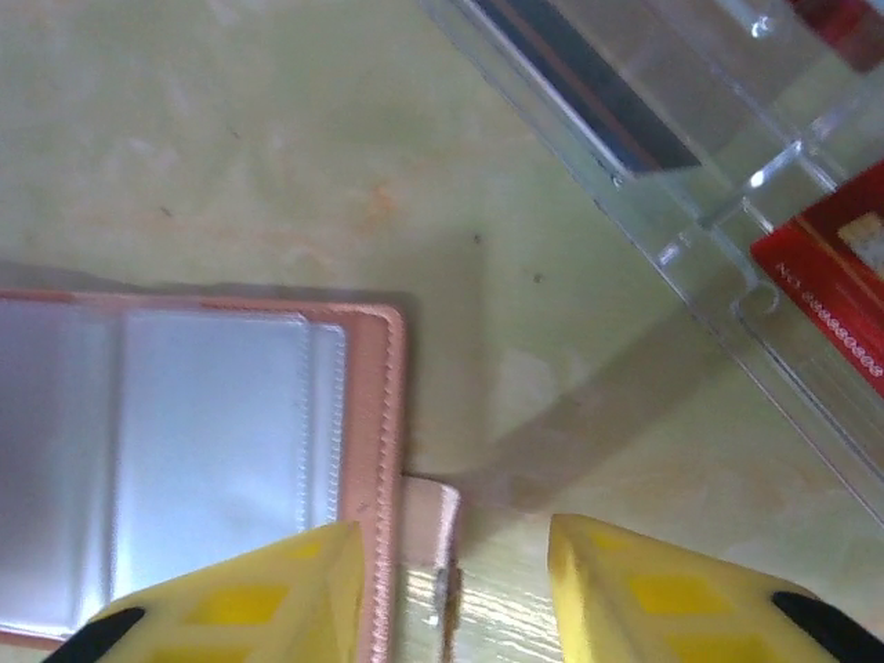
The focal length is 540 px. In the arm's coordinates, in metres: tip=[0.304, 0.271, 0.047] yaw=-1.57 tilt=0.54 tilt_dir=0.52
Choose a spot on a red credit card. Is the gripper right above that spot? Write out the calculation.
Red credit card: pixel (823, 256)
Spot straight below the gripper: (498, 490)
Offset right in the image ~ 0.063 m
Offset up in the image ~ 0.048 m
Image right, in the arm's axes = (cos(yaw), sin(yaw)) = (cos(-1.57), sin(-1.57)) = (0.001, -1.000)
Image up, in the arm's axes = (-sin(yaw), cos(yaw)) = (1.000, 0.001)
Move = offset right * image right + offset up * image up = 0.063 * (0.001, -1.000) + 0.048 * (1.000, 0.001) = (0.048, -0.063) m
Goal = tip + move = (0.304, 0.271) + (0.048, -0.063) = (0.352, 0.208) m
Length of the move = sqrt(0.048**2 + (-0.063)**2) = 0.079 m
Lined up (within 0.02 m)? 0.079 >= 0.02, so no
